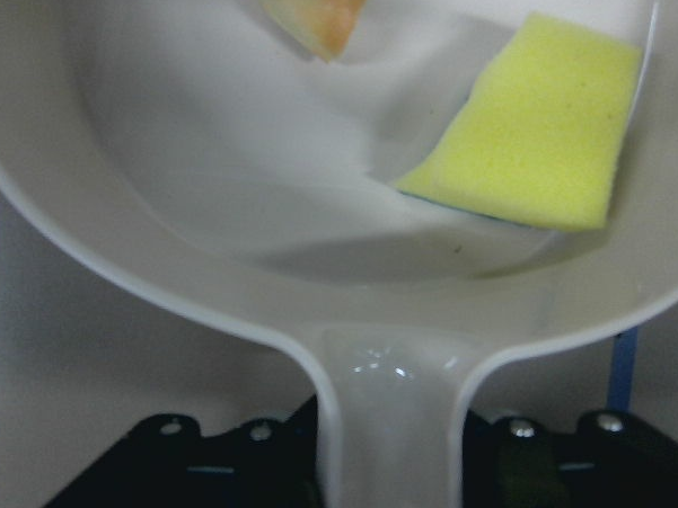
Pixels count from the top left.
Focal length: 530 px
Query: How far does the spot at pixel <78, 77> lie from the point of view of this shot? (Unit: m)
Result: 0.171
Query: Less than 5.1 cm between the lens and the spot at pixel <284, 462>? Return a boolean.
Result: false
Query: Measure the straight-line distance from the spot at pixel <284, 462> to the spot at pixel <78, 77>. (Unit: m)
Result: 0.141
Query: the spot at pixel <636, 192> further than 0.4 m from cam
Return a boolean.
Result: false
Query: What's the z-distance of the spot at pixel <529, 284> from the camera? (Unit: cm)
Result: 18.2
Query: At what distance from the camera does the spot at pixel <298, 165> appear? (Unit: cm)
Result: 18.6
